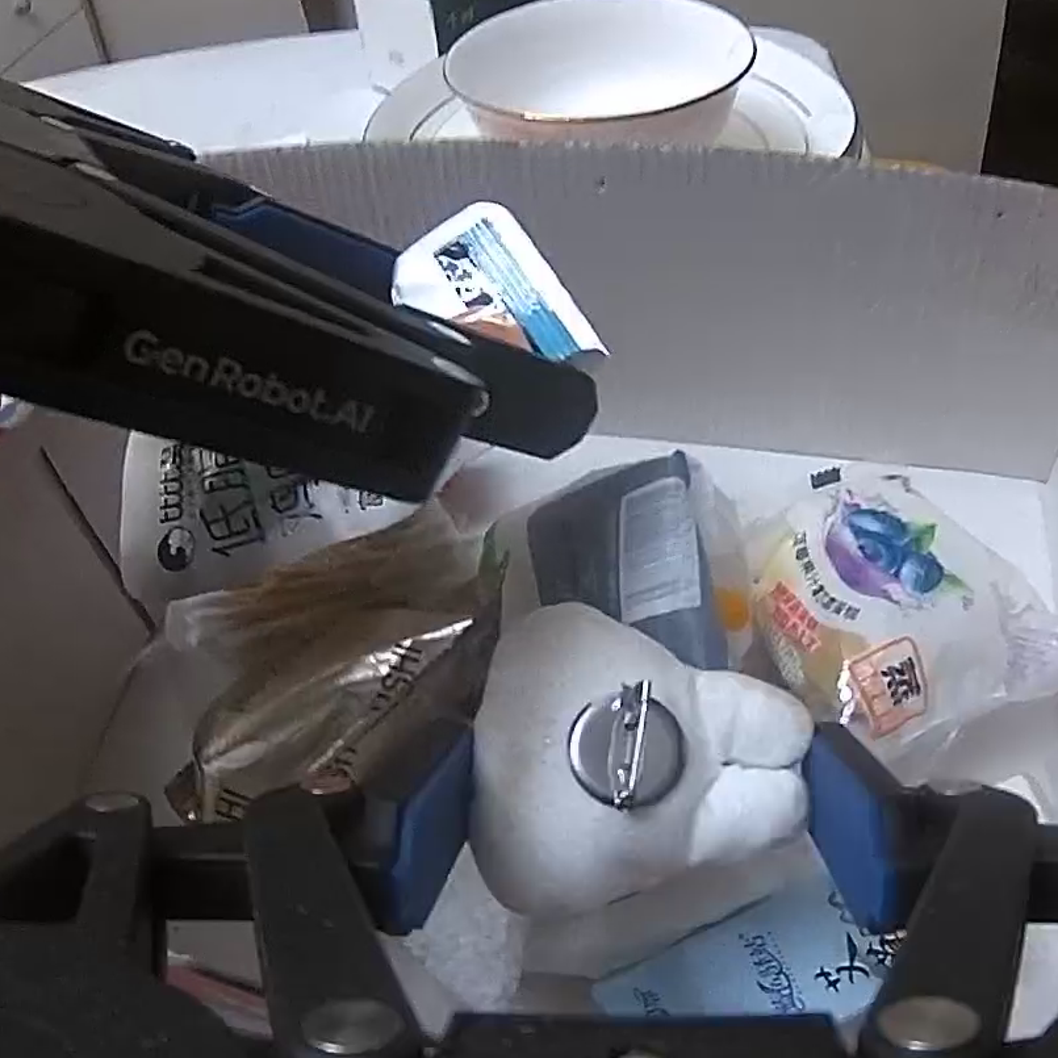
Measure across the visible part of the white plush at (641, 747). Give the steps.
Real span ≈ 3.8 cm
Opposite edges: (638, 893), (645, 635)
Span in pixels = √((645 - 638)² + (893 - 635)²) = 258 px
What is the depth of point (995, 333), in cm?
26.7
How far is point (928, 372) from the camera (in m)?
0.283
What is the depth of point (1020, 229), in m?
0.241
